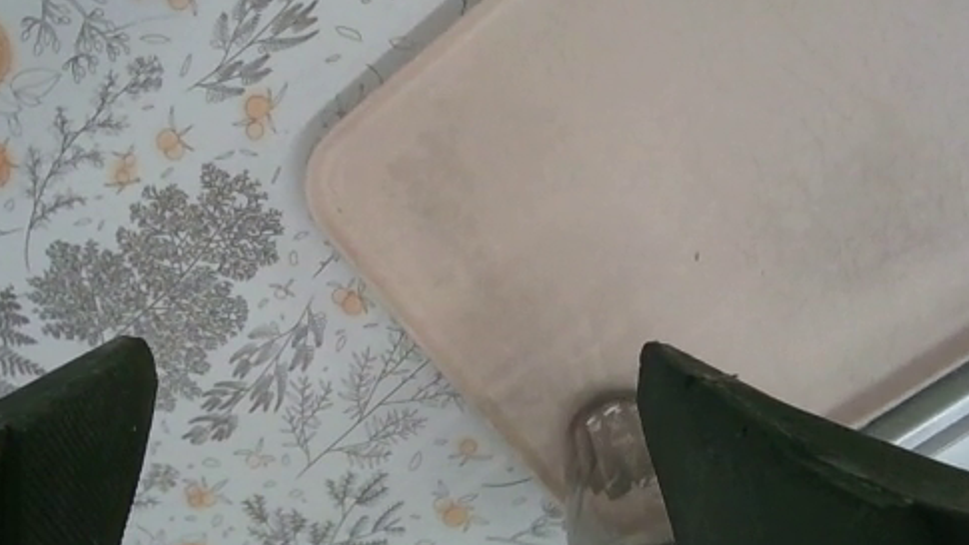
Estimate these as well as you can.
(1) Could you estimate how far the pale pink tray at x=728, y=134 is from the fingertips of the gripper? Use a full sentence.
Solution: The straight-line distance between the gripper tips and the pale pink tray at x=728, y=134 is 26.6 cm.
